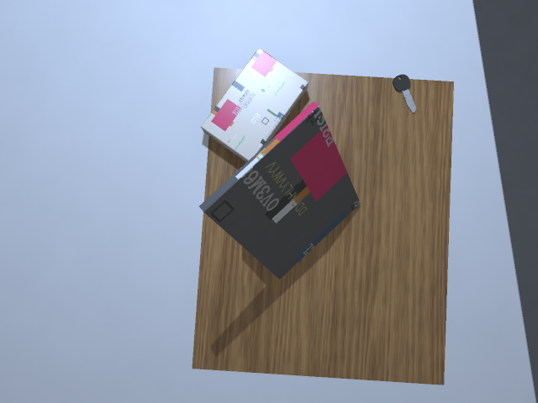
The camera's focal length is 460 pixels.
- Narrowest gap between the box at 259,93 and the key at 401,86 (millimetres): 95 millimetres
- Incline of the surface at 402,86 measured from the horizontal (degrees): 1 deg
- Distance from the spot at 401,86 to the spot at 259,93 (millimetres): 159 millimetres
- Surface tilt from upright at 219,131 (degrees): 90 deg
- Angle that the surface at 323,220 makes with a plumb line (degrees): 30 deg
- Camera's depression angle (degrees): 86 deg
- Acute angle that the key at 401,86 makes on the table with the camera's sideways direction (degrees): 69 deg
